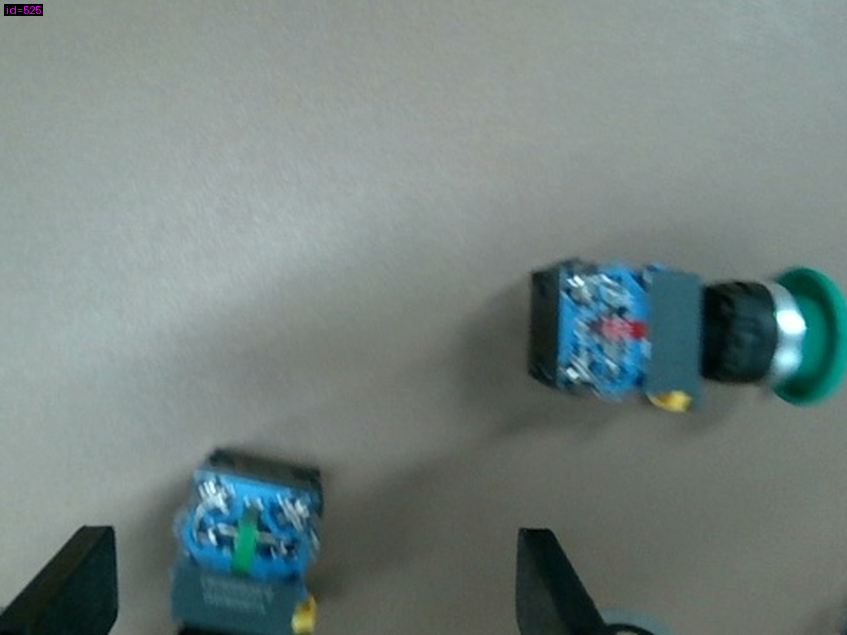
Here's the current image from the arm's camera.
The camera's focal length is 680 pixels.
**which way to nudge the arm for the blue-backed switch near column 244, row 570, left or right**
Left

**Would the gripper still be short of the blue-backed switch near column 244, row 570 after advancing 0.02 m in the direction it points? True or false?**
False

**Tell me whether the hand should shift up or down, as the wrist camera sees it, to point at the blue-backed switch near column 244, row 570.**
Down

